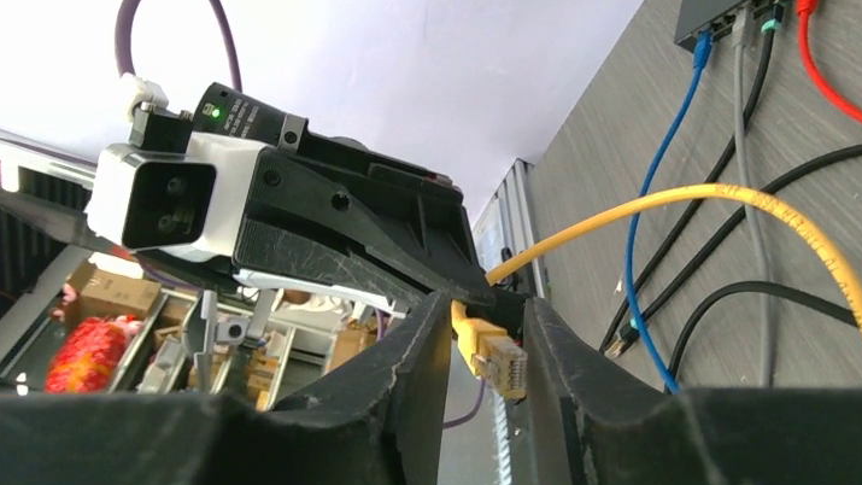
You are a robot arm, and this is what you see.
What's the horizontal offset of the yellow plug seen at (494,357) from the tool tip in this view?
0.4 centimetres right
